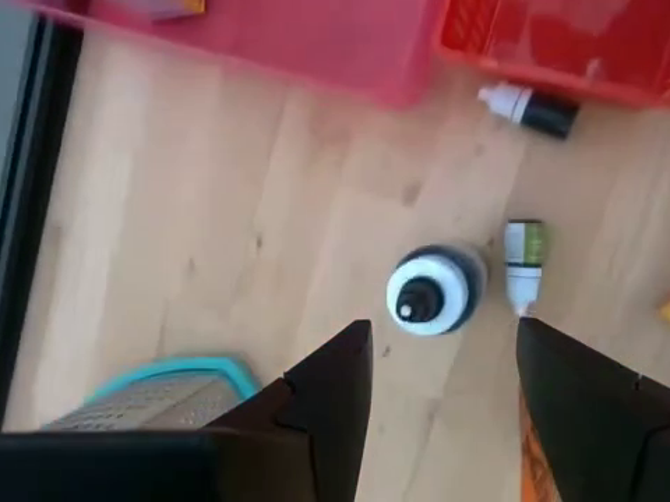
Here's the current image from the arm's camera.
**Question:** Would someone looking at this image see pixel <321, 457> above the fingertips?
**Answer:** No.

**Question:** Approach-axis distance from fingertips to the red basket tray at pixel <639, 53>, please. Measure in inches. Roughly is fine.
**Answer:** About 6 in.

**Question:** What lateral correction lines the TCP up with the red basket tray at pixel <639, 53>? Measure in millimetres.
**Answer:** Roughly 107 mm right.

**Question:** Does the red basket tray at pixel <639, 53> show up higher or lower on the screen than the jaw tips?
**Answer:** In the photo, the red basket tray at pixel <639, 53> appears higher than the jaw tips.

